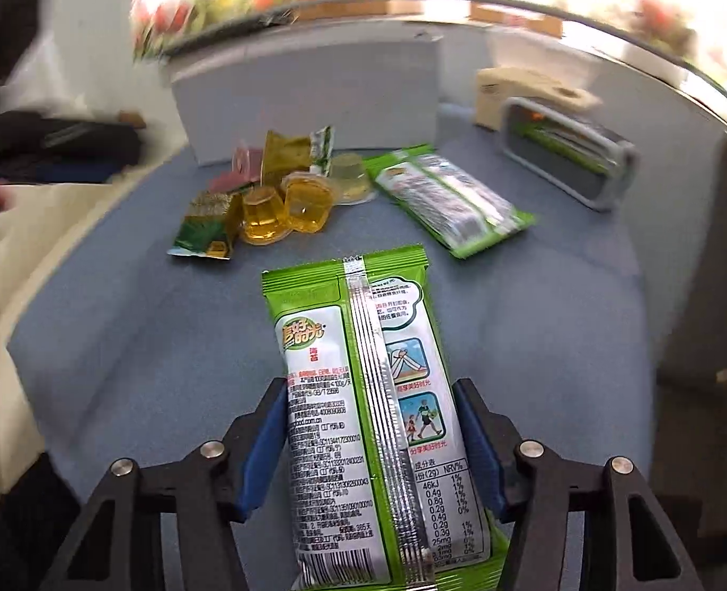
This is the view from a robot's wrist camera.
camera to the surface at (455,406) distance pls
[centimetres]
roughly 10.4 centimetres
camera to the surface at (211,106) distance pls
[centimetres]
roughly 29.8 centimetres
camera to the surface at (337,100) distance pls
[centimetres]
roughly 29.2 centimetres
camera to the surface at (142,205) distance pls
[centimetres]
roughly 30.1 centimetres
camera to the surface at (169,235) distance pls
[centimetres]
roughly 25.8 centimetres
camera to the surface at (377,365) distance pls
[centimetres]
roughly 11.1 centimetres
